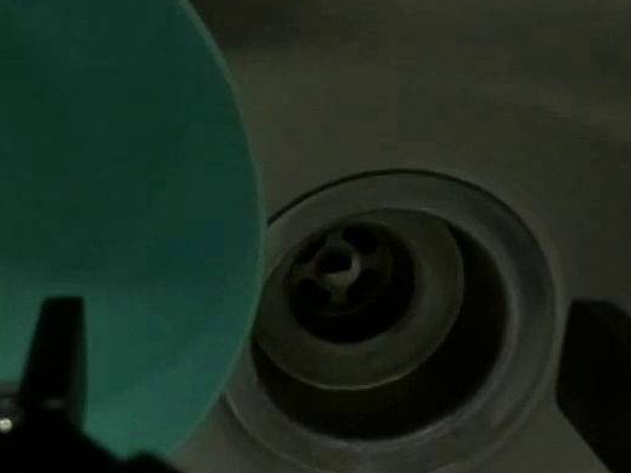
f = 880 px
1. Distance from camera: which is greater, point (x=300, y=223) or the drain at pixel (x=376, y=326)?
drain at pixel (x=376, y=326)
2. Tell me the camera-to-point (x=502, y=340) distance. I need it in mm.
311
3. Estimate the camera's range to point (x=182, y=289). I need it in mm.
238
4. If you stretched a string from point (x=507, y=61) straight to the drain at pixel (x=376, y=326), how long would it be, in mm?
106
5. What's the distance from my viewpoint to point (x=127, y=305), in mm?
245
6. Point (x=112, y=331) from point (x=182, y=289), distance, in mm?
27
